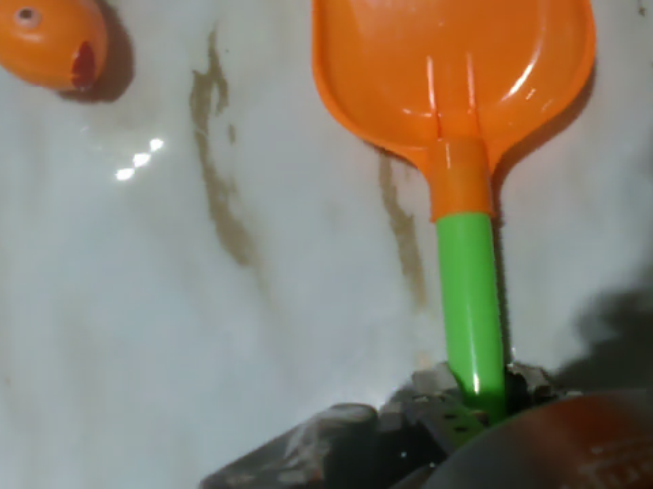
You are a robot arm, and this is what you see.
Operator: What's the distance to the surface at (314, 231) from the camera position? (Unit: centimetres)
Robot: roughly 24.8 centimetres
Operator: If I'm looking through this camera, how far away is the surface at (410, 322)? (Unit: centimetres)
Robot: roughly 23.0 centimetres
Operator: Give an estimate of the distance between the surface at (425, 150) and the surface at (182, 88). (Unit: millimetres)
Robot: roughly 126 millimetres
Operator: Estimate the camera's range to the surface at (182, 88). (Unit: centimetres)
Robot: roughly 27.9 centimetres
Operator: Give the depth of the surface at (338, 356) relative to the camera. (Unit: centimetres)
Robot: roughly 23.4 centimetres
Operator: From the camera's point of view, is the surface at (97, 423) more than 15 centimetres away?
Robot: yes
